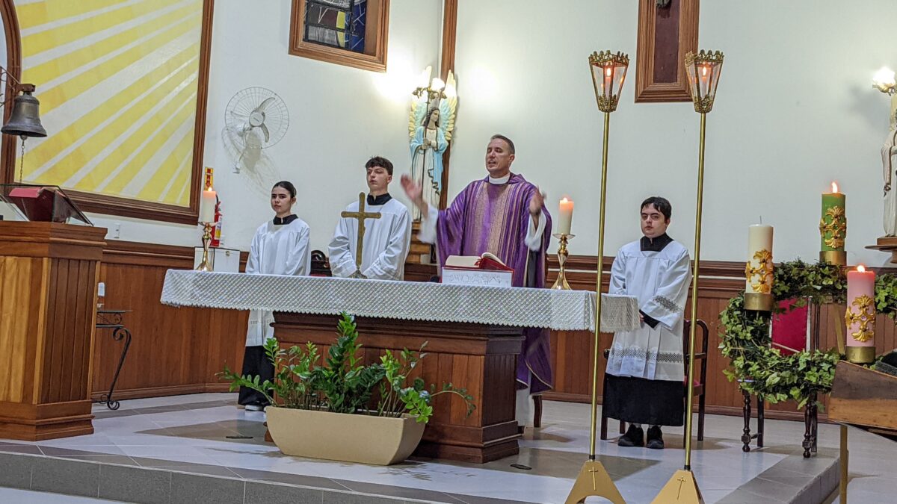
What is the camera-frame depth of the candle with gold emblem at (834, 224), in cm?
359.8
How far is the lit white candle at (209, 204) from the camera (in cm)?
569.5
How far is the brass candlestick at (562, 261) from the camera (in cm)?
558.2
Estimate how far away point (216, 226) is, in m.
8.305
